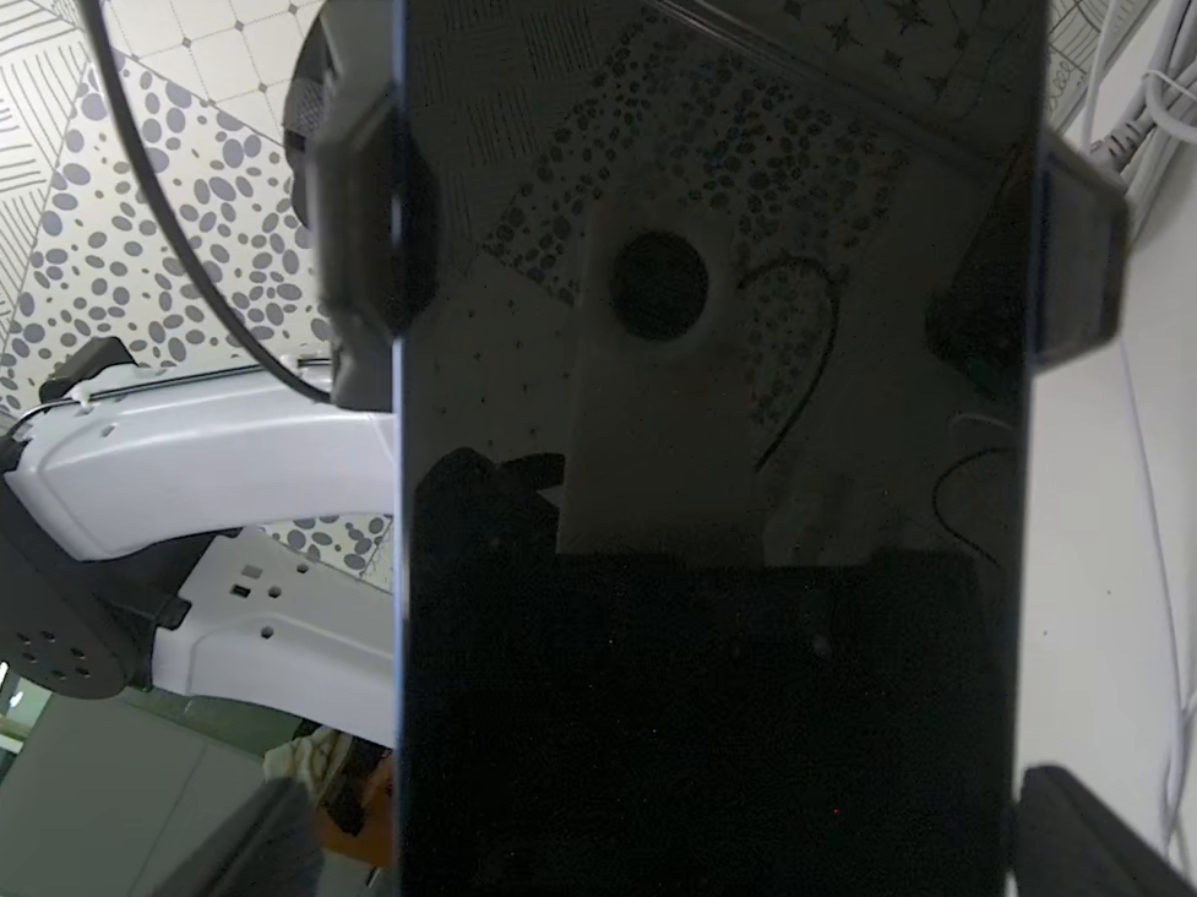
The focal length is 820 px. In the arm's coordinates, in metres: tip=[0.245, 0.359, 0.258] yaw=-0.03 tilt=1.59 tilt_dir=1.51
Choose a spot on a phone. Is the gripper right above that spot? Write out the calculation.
Phone: pixel (728, 155)
Going straight down, the gripper lands at: (661, 820)
Offset right in the image ≈ 0.060 m
Offset up in the image ≈ 0.024 m
Image right, in the arm's axes = (cos(yaw), sin(yaw)) = (cos(-0.03), sin(-0.03)) = (1.000, -0.030)
Image up, in the arm's axes = (-sin(yaw), cos(yaw)) = (0.030, 1.000)
Move = offset right × image right + offset up × image up = 0.060 × (1.000, -0.030) + 0.024 × (0.030, 1.000) = (0.061, 0.022) m
New position = tip + move = (0.245, 0.359) + (0.061, 0.022) = (0.306, 0.381) m
Length of the move = √(0.061² + 0.022²) = 0.065 m
Lined up (within 0.02 m)? 0.065 ≥ 0.02, so no
